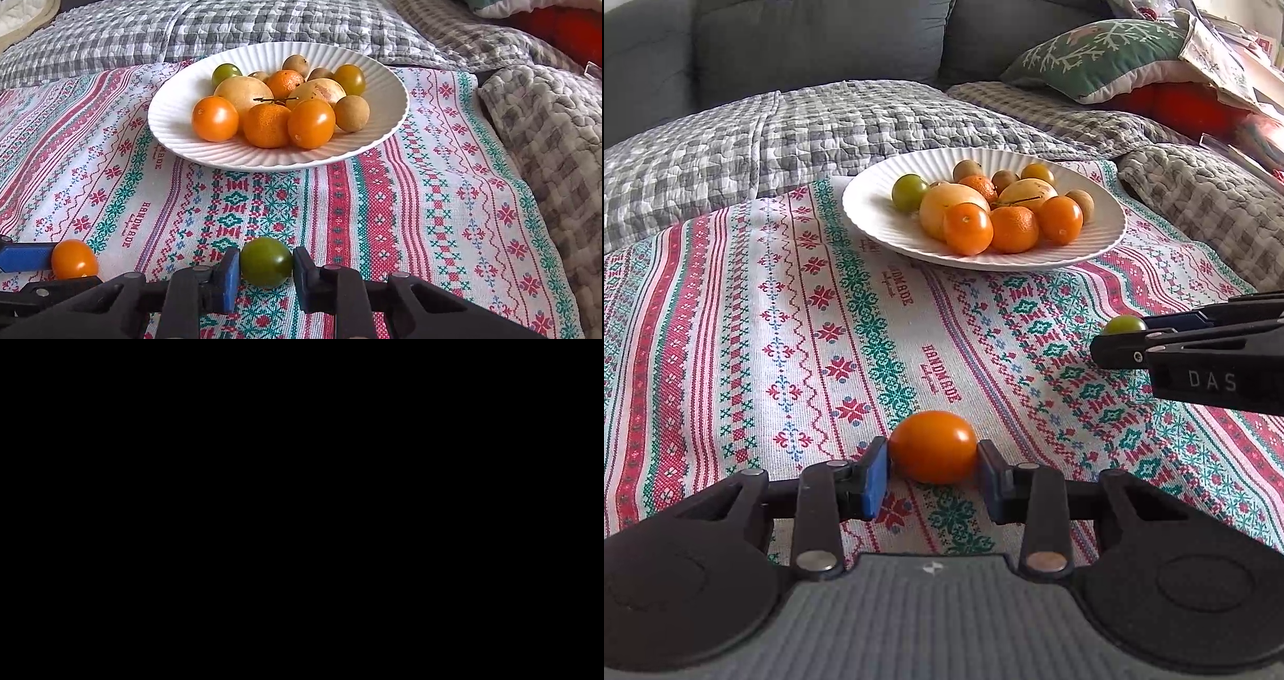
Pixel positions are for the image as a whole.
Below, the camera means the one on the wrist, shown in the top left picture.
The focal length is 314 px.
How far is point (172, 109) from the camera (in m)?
0.25
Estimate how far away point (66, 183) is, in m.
0.23
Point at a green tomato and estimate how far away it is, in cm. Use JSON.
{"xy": [267, 261], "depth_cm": 13.3}
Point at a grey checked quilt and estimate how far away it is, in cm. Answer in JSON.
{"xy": [268, 9], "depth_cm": 38.2}
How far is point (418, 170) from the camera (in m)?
0.20
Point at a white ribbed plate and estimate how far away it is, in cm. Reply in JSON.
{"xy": [386, 93], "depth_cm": 23.6}
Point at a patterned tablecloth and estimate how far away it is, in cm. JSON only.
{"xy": [415, 215], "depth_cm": 18.4}
